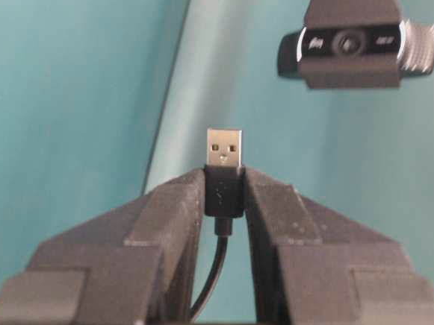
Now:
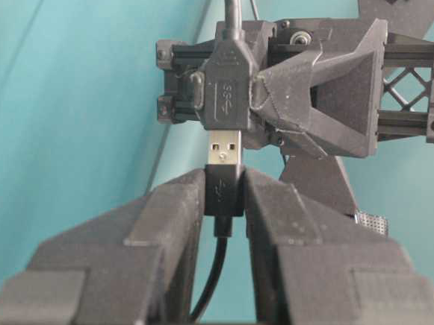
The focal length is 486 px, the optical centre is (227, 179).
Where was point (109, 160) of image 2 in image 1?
[115, 72]
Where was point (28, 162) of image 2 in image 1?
[26, 65]
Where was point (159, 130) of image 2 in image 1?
[167, 44]
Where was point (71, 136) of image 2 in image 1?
[69, 40]
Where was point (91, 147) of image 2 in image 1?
[94, 56]
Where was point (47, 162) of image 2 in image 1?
[47, 67]
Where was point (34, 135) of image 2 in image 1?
[29, 34]
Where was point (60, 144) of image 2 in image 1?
[58, 48]
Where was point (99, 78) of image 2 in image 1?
out of view
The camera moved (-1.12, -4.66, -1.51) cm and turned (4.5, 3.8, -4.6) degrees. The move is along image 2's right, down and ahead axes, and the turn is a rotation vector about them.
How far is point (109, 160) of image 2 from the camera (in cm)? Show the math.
In image 1: (115, 72)
Lens distortion: small
Without the rotation = (115, 72) rotated by (-4.5, -3.8, 4.6) degrees = (90, 100)
Shift in y = 100 - 160 = -60 px
Pixels from centre = 100 - 179 = -79 px
Depth = (focal length * move down - pixels from centre * move ahead) / shift = (486 * (-4.66) - (-79) * (-1.51)) / (-60) = (-2264.76 - 119.29) / (-60) = -2384.05 / (-60) = 39.7 cm
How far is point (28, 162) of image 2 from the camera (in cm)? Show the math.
In image 1: (26, 65)
Lens distortion: small
Without the rotation = (26, 65) rotated by (-4.5, -3.8, 4.6) degrees = (-1, 85)
Shift in y = 85 - 162 = -77 px
Pixels from centre = 85 - 179 = -94 px
Depth = (focal length * move down - pixels from centre * move ahead) / shift = (486 * (-4.66) - (-94) * (-1.51)) / (-77) = (-2264.76 - 141.94) / (-77) = -2406.7 / (-77) = 31.3 cm
